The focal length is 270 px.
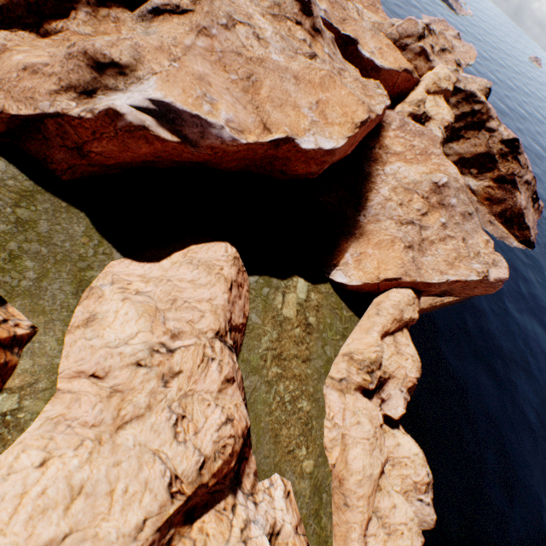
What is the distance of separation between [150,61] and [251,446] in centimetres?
2357

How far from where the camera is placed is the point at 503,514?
26.8m

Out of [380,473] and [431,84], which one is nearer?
[380,473]

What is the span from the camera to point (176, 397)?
12.9 metres

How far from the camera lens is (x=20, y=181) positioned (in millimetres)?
14664

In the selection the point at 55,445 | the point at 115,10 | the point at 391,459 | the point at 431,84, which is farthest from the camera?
the point at 431,84

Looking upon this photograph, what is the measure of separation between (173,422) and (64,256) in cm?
1056

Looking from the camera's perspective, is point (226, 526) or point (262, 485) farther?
point (262, 485)

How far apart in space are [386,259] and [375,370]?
446 inches

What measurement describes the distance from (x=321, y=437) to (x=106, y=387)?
15.8 metres

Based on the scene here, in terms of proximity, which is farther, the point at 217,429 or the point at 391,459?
the point at 391,459

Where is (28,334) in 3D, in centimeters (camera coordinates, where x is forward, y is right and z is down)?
(1260, -1128, 286)

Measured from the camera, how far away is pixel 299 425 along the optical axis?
64.6 ft

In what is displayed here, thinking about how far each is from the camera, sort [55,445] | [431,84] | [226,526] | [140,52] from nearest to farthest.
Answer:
1. [55,445]
2. [226,526]
3. [140,52]
4. [431,84]

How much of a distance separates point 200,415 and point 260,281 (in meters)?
11.7

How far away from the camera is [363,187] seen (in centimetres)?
3412

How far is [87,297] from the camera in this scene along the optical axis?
47.8 ft

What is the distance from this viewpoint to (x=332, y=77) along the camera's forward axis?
25.5 meters

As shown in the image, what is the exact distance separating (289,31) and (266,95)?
49.1 ft

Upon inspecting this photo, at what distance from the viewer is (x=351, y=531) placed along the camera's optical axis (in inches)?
694

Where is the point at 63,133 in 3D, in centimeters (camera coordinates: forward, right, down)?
(1482, -1137, -757)

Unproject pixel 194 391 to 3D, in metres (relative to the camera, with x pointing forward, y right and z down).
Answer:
(13.25, -3.79, 5.73)

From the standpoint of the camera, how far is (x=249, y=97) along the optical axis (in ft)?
69.3
